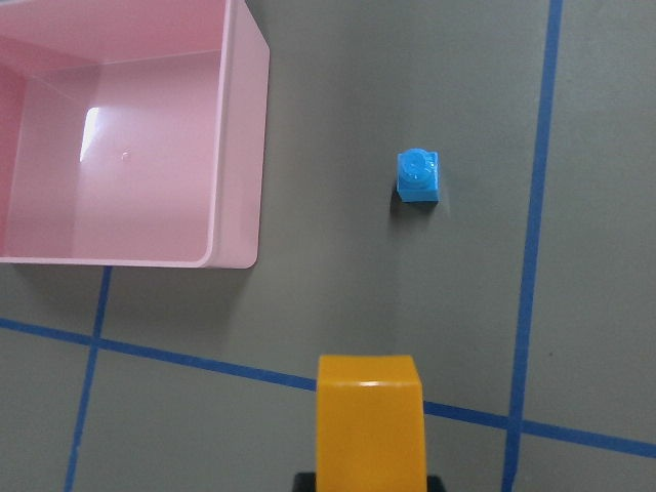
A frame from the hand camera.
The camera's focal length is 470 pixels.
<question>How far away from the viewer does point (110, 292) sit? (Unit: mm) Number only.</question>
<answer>468</answer>
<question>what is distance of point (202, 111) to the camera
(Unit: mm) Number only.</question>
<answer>472</answer>
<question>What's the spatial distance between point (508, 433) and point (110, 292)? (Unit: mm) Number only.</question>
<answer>381</answer>
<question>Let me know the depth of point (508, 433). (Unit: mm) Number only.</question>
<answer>359</answer>
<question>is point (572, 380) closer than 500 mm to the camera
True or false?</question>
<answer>true</answer>
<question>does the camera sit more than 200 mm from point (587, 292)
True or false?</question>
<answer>true</answer>
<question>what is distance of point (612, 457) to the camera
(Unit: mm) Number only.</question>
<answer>340</answer>
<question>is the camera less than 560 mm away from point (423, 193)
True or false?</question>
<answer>true</answer>
